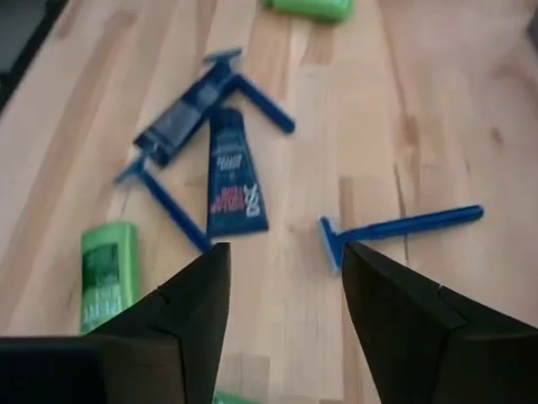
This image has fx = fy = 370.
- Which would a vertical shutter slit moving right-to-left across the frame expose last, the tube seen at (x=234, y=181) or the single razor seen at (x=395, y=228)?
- The tube
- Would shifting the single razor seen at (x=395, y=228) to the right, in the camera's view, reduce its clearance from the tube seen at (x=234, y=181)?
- No
